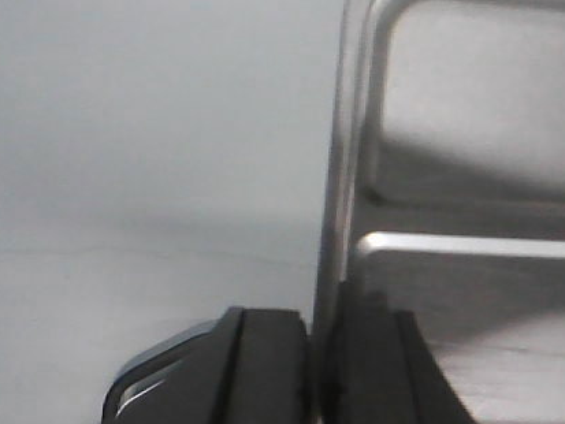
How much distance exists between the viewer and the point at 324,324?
11.4cm

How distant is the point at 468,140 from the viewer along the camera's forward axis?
0.431 ft

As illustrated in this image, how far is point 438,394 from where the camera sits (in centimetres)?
8.3

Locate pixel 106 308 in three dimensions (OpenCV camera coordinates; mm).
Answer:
(-249, 137, 962)

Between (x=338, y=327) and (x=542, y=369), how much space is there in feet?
0.204

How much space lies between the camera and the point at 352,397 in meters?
0.083

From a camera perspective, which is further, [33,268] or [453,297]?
[33,268]

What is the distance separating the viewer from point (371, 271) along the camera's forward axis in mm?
130

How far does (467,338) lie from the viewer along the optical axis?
0.442ft

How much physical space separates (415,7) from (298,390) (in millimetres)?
75

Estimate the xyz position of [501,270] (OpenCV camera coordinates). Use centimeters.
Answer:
(4.3, 1.2, 13.1)

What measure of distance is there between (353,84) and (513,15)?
0.110 feet

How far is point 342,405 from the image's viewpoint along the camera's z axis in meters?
0.084

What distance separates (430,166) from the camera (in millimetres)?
127

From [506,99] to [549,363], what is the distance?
5.7 cm

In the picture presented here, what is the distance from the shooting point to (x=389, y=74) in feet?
0.424

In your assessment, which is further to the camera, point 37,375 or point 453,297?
point 37,375

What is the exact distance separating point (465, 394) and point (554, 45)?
7.3cm

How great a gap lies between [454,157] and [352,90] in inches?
0.93

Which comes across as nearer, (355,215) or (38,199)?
(355,215)

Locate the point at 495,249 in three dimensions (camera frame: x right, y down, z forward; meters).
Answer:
(0.042, 0.007, 0.130)
